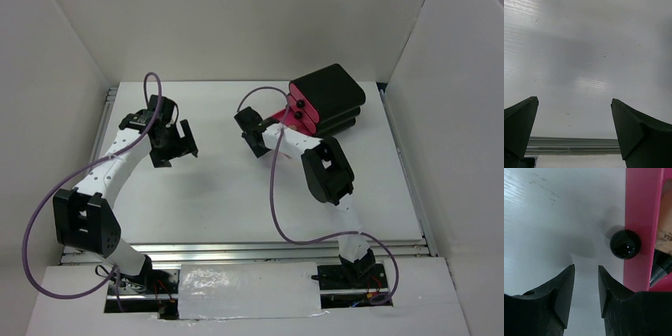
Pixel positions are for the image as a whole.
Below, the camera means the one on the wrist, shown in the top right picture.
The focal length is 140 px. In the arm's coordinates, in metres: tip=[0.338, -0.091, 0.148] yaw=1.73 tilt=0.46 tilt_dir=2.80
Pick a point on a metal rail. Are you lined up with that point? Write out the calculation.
Metal rail: pixel (572, 143)
Going straight down, the gripper lands at: (560, 62)
Gap right in the picture ≈ 0.022 m
Gap up in the picture ≈ -0.247 m
Picture right, in the arm's axes = (cos(yaw), sin(yaw)) = (cos(1.73), sin(1.73)) = (-0.159, 0.987)
Picture up, in the arm's axes = (-sin(yaw), cos(yaw)) = (-0.987, -0.159)
Move = gap right × picture right + gap up × picture up = 0.022 × (-0.159, 0.987) + (-0.247) × (-0.987, -0.159) = (0.240, 0.061) m
Goal = tip + move = (0.338, -0.091) + (0.240, 0.061) = (0.578, -0.030) m
Distance to move = √(0.240² + 0.061²) = 0.248 m
Lined up (within 0.02 m)? 0.248 ≥ 0.02, so no
